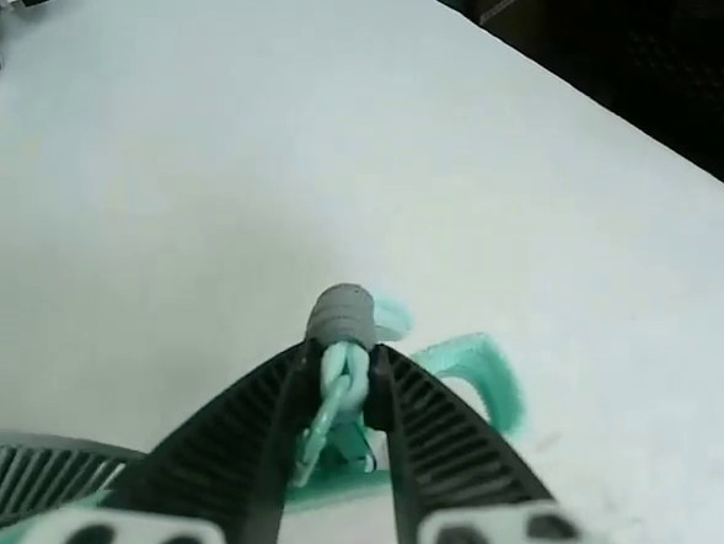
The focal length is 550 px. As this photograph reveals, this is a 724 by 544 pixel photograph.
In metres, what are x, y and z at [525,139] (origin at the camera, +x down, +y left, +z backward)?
(-0.094, -0.117, -0.395)

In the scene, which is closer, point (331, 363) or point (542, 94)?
point (331, 363)

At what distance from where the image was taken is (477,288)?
0.35 metres

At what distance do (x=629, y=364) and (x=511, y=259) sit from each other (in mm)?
94

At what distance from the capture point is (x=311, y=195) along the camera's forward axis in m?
0.38

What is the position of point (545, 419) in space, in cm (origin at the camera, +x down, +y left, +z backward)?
(8.5, -10.6, -32.1)

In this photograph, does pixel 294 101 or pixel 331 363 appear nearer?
pixel 331 363

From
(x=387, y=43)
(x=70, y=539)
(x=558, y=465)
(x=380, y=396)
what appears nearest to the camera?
(x=70, y=539)

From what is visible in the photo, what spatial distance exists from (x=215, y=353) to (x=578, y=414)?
0.707 ft

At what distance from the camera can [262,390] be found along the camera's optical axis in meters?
0.11

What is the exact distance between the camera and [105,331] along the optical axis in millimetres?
333

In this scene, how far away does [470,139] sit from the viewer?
1.295ft

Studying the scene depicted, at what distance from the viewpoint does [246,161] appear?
38.4 centimetres

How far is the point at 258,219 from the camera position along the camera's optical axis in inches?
14.46

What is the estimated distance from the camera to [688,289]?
35.3 centimetres

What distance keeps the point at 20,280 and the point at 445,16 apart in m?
0.36

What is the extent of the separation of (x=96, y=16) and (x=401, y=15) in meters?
0.24

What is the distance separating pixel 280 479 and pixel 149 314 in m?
0.26

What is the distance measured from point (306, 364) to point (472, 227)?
0.857 feet

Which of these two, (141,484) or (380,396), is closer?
(141,484)

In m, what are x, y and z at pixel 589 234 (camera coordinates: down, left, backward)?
(-0.025, -0.151, -0.367)

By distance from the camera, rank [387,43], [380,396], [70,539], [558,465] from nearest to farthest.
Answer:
1. [70,539]
2. [380,396]
3. [558,465]
4. [387,43]

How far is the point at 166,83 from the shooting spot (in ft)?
1.34
